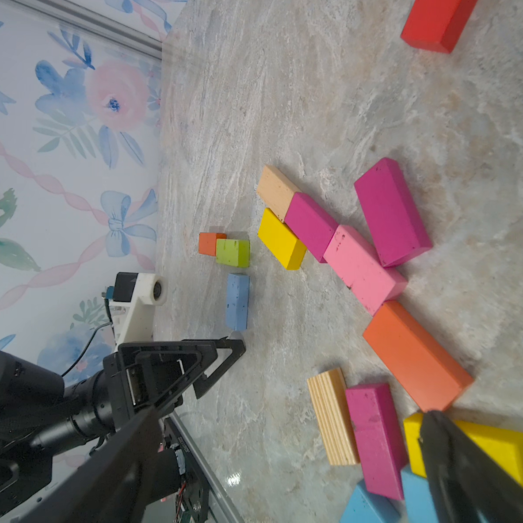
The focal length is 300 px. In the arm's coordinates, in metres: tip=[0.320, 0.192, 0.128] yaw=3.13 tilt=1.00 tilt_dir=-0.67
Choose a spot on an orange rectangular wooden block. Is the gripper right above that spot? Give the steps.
Orange rectangular wooden block: at (433, 378)
Where the gripper would land: (447, 370)
Offset right in the image: about -0.008 m
Offset up in the image: about -0.005 m
Image right, in the arm's axes = (cos(yaw), sin(yaw)) = (cos(3.13), sin(3.13)) = (-1.000, 0.012)
Image up, in the arm's axes = (-sin(yaw), cos(yaw)) = (-0.012, -1.000)
Move = offset right * image right + offset up * image up = -0.008 * (-1.000, 0.012) + (-0.005) * (-0.012, -1.000) = (0.008, 0.005) m
New position = tip + move = (0.320, 0.192) + (0.008, 0.005) = (0.328, 0.197) m
Length of the move = sqrt(0.008^2 + 0.005^2) = 0.009 m
Lined up (within 0.02 m)? 0.009 < 0.02, so yes
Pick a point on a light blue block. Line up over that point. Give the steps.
Light blue block: at (238, 280)
Where the gripper would land: (447, 370)
Offset right in the image: about -0.234 m
Offset up in the image: about 0.045 m
Image right, in the arm's axes = (cos(yaw), sin(yaw)) = (cos(3.13), sin(3.13)) = (-1.000, 0.012)
Image up, in the arm's axes = (-sin(yaw), cos(yaw)) = (-0.012, -1.000)
Move = offset right * image right + offset up * image up = -0.234 * (-1.000, 0.012) + 0.045 * (-0.012, -1.000) = (0.233, -0.048) m
New position = tip + move = (0.320, 0.192) + (0.233, -0.048) = (0.553, 0.144) m
Length of the move = sqrt(0.233^2 + (-0.048)^2) = 0.238 m
Lined up to begin with (within 0.02 m)? 0.238 >= 0.02, so no
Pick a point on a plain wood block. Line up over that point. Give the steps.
Plain wood block: at (327, 387)
Where the gripper would land: (447, 370)
Offset right in the image: about -0.093 m
Offset up in the image: about -0.032 m
Image right, in the arm's axes = (cos(yaw), sin(yaw)) = (cos(3.13), sin(3.13)) = (-1.000, 0.012)
Image up, in the arm's axes = (-sin(yaw), cos(yaw)) = (-0.012, -1.000)
Move = offset right * image right + offset up * image up = -0.093 * (-1.000, 0.012) + (-0.032) * (-0.012, -1.000) = (0.093, 0.031) m
New position = tip + move = (0.320, 0.192) + (0.093, 0.031) = (0.413, 0.223) m
Length of the move = sqrt(0.093^2 + 0.031^2) = 0.098 m
Lined up to begin with (within 0.02 m)? 0.098 >= 0.02, so no
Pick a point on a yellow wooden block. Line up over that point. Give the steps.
Yellow wooden block: at (288, 249)
Where the gripper would land: (447, 370)
Offset right in the image: about -0.140 m
Offset up in the image: about 0.071 m
Image right, in the arm's axes = (cos(yaw), sin(yaw)) = (cos(3.13), sin(3.13)) = (-1.000, 0.012)
Image up, in the arm's axes = (-sin(yaw), cos(yaw)) = (-0.012, -1.000)
Move = offset right * image right + offset up * image up = -0.140 * (-1.000, 0.012) + 0.071 * (-0.012, -1.000) = (0.139, -0.073) m
New position = tip + move = (0.320, 0.192) + (0.139, -0.073) = (0.459, 0.119) m
Length of the move = sqrt(0.139^2 + (-0.073)^2) = 0.157 m
Lined up to begin with (within 0.02 m)? 0.157 >= 0.02, so no
